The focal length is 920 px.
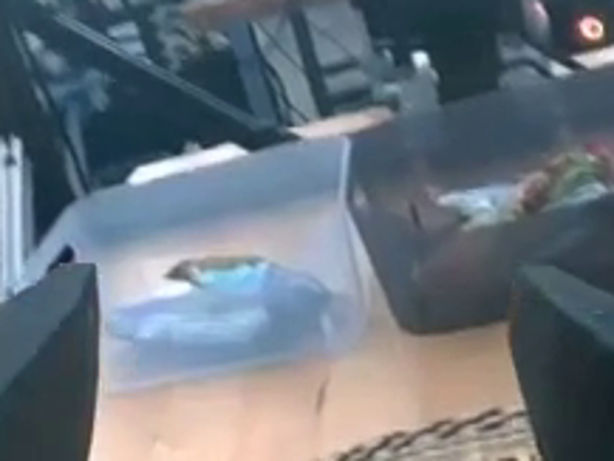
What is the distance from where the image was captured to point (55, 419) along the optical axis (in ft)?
0.269

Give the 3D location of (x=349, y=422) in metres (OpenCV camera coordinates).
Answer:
(0.019, 0.090, 0.443)

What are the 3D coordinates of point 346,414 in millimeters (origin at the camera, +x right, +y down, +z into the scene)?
(18, 88, 450)

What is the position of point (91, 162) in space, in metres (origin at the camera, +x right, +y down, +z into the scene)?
(-0.189, -0.060, 0.781)

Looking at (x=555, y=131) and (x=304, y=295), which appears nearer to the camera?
(x=304, y=295)

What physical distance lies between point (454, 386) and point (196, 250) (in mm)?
239

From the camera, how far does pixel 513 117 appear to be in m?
0.567

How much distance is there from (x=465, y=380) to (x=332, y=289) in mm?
88

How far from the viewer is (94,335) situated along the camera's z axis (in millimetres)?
97

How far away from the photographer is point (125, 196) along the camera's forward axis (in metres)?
0.615

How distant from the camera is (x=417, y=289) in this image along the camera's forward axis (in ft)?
1.584

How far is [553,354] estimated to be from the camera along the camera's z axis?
103mm

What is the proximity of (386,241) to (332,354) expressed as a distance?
0.071 meters

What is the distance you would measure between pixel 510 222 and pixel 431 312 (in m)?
0.064

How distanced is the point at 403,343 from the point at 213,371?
0.107 meters

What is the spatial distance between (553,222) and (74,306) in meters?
0.401

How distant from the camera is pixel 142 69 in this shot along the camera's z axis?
2.299 feet

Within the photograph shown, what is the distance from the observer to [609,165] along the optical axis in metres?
0.464

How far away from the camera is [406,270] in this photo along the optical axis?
48.0 cm
